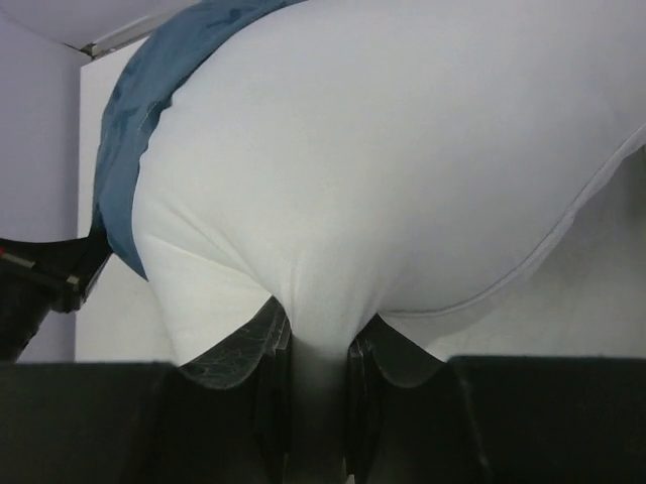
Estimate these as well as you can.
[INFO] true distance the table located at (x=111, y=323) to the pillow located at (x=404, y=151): 0.746 m
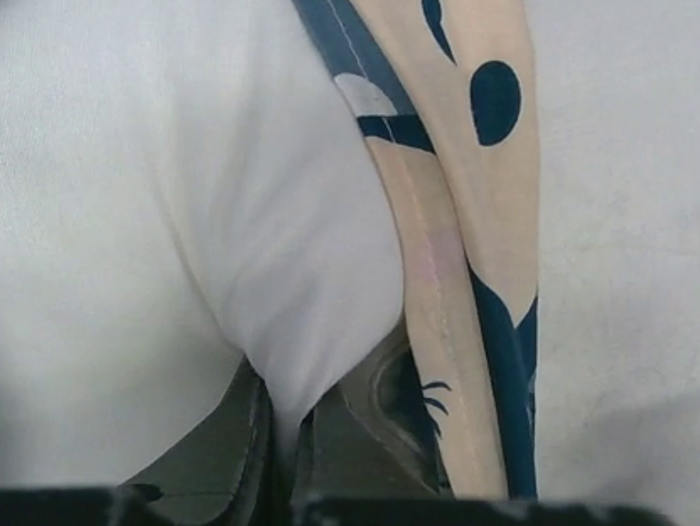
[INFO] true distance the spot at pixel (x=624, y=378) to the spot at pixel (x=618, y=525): 0.421 m
